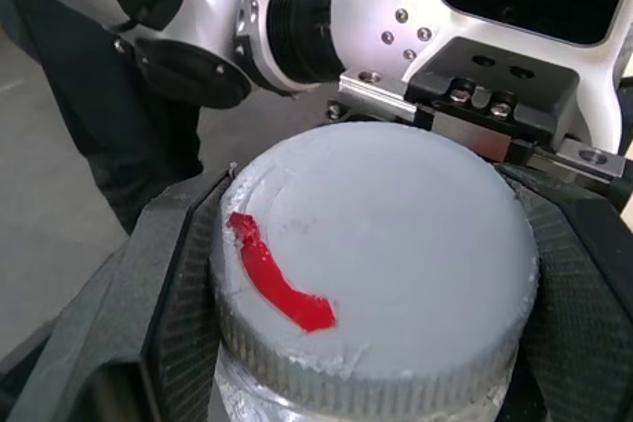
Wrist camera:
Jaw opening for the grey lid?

About 4.5 centimetres

